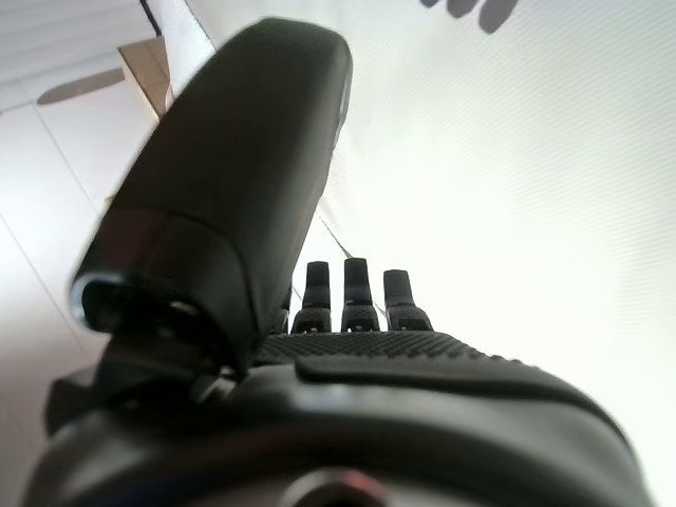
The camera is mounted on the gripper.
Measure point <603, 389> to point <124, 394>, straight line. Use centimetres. 43.6
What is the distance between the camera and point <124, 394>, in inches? 2.3
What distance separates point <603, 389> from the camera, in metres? 0.322
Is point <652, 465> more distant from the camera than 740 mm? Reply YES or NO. NO
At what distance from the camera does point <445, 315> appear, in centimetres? 45.9
